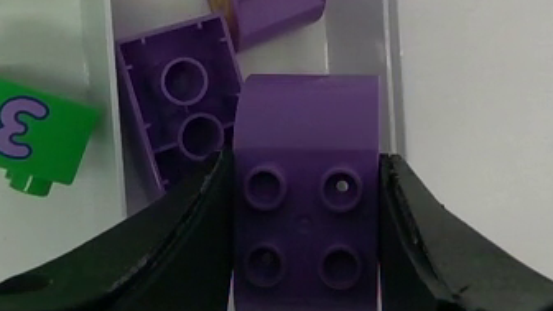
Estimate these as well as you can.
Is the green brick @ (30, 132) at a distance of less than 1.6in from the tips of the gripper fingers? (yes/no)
No.
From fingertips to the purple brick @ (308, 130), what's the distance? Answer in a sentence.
The purple brick @ (308, 130) lies roughly 15mm from the fingertips.
